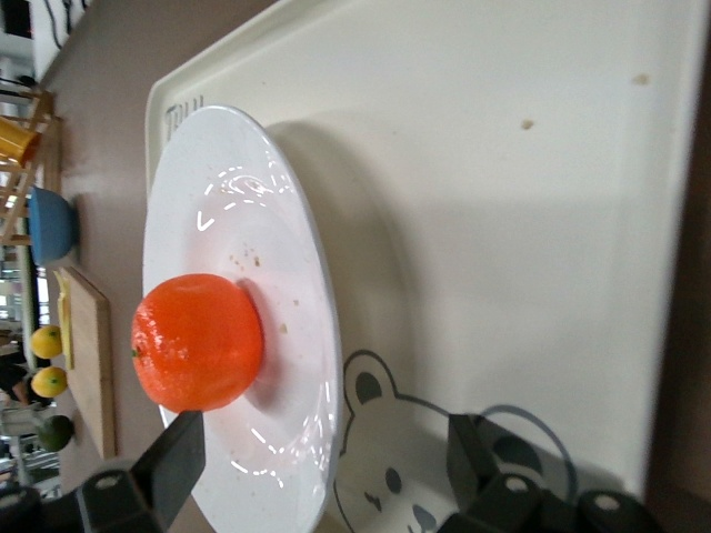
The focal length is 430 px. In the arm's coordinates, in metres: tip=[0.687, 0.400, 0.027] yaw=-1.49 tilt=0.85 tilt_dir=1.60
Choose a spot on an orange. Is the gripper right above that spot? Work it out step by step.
Orange: pixel (196, 332)
Going straight down, the gripper lands at: (376, 406)
Error right in the picture ≈ -0.080 m
Error up in the picture ≈ 0.026 m
Picture right, in the arm's axes = (cos(yaw), sin(yaw)) = (cos(-1.49), sin(-1.49)) = (0.081, -0.997)
Picture up, in the arm's axes = (-sin(yaw), cos(yaw)) = (0.997, 0.081)
Move = error right × picture right + error up × picture up = -0.080 × (0.081, -0.997) + 0.026 × (0.997, 0.081) = (0.019, 0.082) m
Goal = tip + move = (0.687, 0.400) + (0.019, 0.082) = (0.706, 0.482) m
Length of the move = √(0.019² + 0.082²) = 0.084 m
Lined up (within 0.02 m)? 0.084 ≥ 0.02, so no
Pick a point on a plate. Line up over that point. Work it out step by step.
Plate: pixel (228, 205)
Going straight down, the gripper lands at: (376, 406)
Error right in the picture ≈ -0.097 m
Error up in the picture ≈ 0.088 m
Picture right, in the arm's axes = (cos(yaw), sin(yaw)) = (cos(-1.49), sin(-1.49)) = (0.081, -0.997)
Picture up, in the arm's axes = (-sin(yaw), cos(yaw)) = (0.997, 0.081)
Move = error right × picture right + error up × picture up = -0.097 × (0.081, -0.997) + 0.088 × (0.997, 0.081) = (0.080, 0.104) m
Goal = tip + move = (0.687, 0.400) + (0.080, 0.104) = (0.767, 0.504) m
Length of the move = √(0.080² + 0.104²) = 0.131 m
Lined up before moving (within 0.02 m)? 0.131 ≥ 0.02, so no
